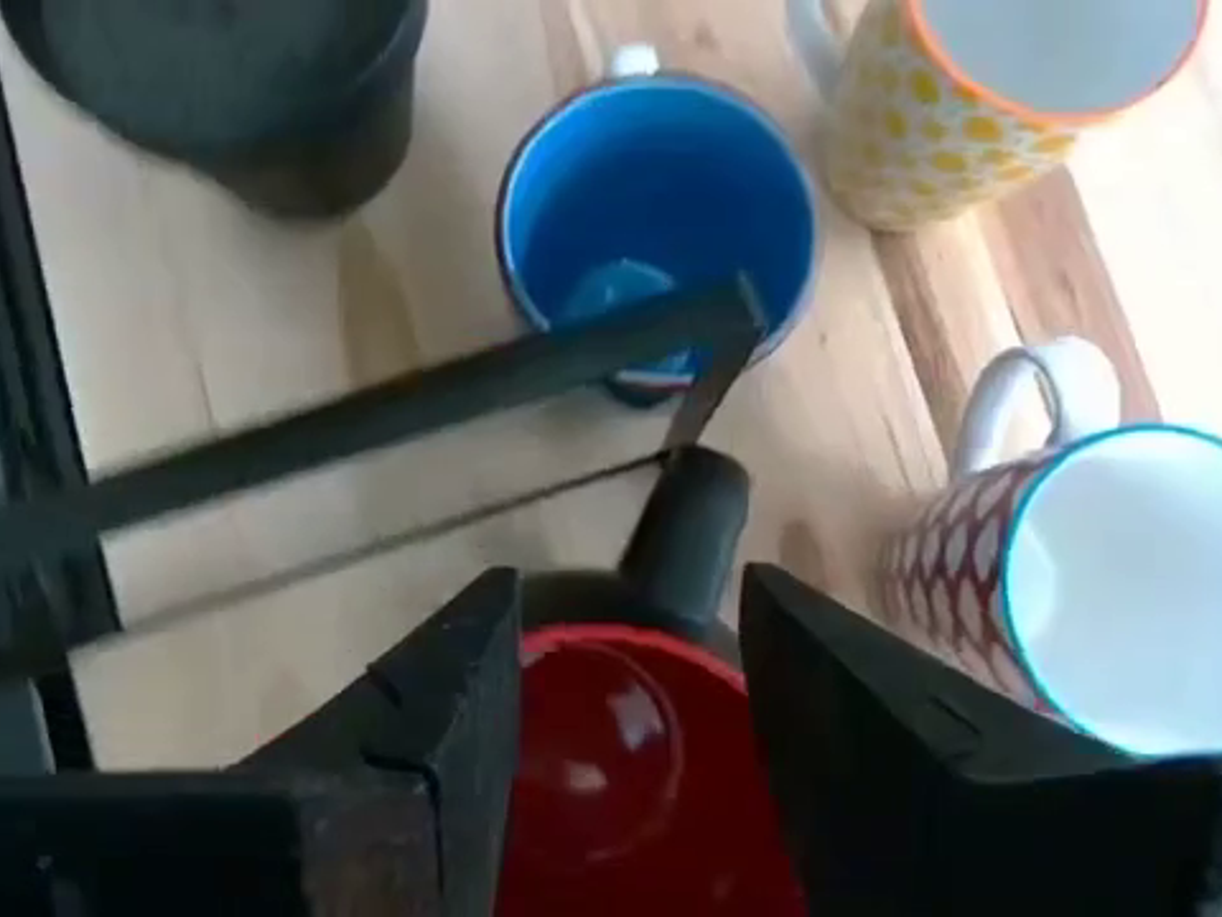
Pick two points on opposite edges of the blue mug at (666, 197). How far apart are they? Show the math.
Physical size ~ 8.4 cm
Opposite edges: (504, 176), (815, 217)
Apparent size = sqrt((815 - 504)**2 + (217 - 176)**2) = 314 px
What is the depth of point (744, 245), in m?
0.252
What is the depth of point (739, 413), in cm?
31.9
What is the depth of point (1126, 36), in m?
0.227
